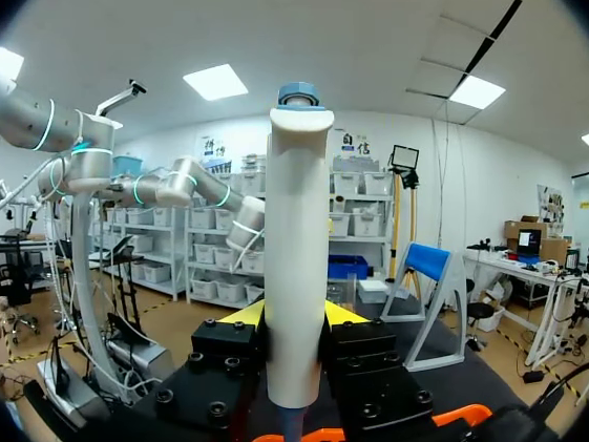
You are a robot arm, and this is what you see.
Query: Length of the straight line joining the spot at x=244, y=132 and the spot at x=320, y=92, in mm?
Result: 1230
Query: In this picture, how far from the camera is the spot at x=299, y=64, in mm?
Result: 1820
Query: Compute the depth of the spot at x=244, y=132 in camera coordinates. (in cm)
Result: 295
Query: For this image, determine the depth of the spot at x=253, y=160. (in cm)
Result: 234
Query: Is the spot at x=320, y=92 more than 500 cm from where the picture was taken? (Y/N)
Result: N.
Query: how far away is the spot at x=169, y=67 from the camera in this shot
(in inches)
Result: 65
